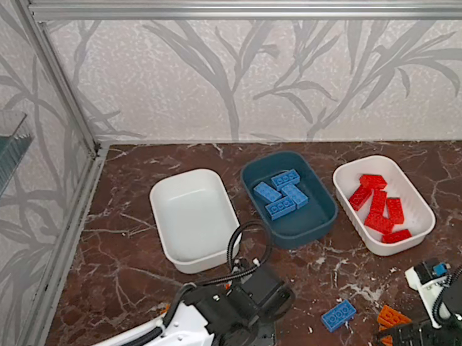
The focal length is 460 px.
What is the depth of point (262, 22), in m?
1.00
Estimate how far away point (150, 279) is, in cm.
98.4
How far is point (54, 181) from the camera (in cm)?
111.1
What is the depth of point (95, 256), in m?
1.02
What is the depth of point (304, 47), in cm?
105.7
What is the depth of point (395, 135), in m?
1.27
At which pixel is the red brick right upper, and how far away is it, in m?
(396, 212), 1.070 m
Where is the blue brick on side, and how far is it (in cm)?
(290, 177), 112.8 cm
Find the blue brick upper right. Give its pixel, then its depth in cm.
(263, 188), 110.6 cm
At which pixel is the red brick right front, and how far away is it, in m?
(360, 196), 1.095 m
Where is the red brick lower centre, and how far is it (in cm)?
(376, 219), 105.5 cm
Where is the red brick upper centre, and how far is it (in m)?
(367, 183), 1.096 m
